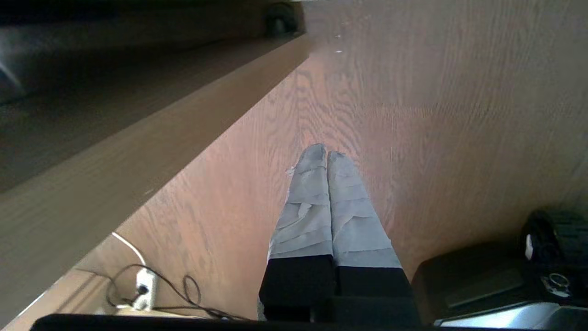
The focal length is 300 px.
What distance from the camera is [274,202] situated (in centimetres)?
67.9

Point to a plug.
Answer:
[143, 284]

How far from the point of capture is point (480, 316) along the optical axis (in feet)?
1.765

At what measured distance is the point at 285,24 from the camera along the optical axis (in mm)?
485

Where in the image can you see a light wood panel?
(138, 156)

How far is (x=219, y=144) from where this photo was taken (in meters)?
0.640

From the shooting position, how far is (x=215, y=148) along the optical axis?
0.646 metres
